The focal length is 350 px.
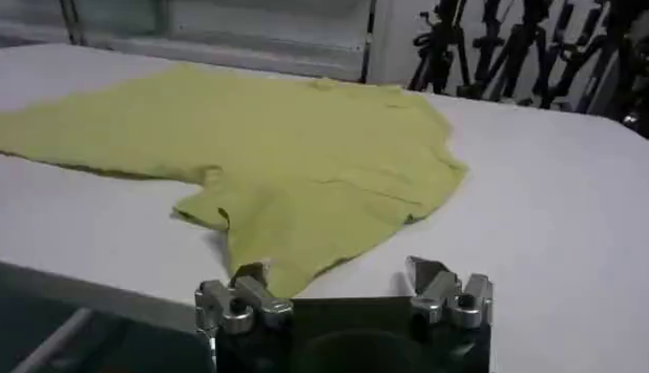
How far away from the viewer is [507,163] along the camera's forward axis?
0.419 m

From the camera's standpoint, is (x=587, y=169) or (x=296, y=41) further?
(x=296, y=41)

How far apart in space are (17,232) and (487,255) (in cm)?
34.3

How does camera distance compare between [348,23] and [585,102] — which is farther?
[348,23]

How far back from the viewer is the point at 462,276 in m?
0.239

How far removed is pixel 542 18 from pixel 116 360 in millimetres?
1630

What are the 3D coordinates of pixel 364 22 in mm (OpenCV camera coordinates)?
(162, -650, 1390)

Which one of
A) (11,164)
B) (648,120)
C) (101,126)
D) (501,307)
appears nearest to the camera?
(501,307)

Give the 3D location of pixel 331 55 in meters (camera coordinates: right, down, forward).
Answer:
(0.026, -0.484, 1.297)

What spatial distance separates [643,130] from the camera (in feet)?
3.576

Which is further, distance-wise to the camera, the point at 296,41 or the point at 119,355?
the point at 296,41

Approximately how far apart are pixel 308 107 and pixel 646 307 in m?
0.441

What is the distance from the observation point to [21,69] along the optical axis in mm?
605

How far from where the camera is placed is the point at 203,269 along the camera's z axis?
230 mm

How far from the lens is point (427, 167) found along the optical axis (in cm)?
38.5

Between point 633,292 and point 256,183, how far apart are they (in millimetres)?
306

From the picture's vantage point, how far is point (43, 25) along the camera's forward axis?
1.350 metres

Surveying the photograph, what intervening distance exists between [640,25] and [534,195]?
1178mm

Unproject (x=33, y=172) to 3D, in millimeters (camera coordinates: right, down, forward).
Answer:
(-265, -12, 319)

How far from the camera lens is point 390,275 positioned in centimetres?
23.5

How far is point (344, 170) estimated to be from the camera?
0.361m

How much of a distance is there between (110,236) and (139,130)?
0.648ft

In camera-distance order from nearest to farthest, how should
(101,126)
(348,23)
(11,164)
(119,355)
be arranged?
(11,164) → (101,126) → (119,355) → (348,23)
